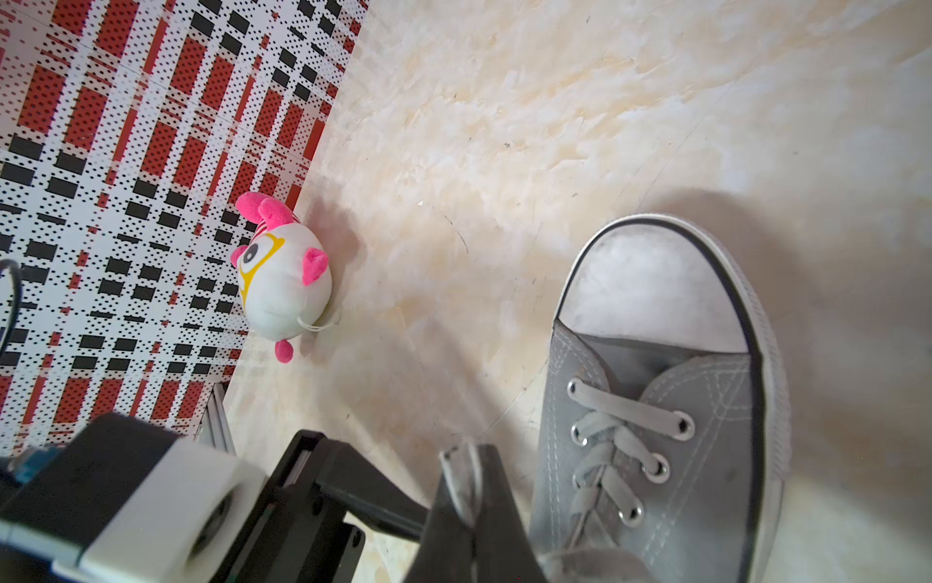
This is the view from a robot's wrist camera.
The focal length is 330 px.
After a left-right flip of the image, is the grey sneaker to the right or left of the pink-and-white plush toy?
[A] left
[B] right
A
From the camera's view, the space between the pink-and-white plush toy and the grey sneaker lies on which side of the pink-and-white plush toy, right or left?
[A] left
[B] right
B
Which of the pink-and-white plush toy or the grey sneaker would a wiper moving upward from the image's bottom border reach sooner?
[A] the grey sneaker
[B] the pink-and-white plush toy
A
If both were identical tools, which would look smaller to this wrist camera, the pink-and-white plush toy or the grey sneaker?
[A] the grey sneaker
[B] the pink-and-white plush toy
B
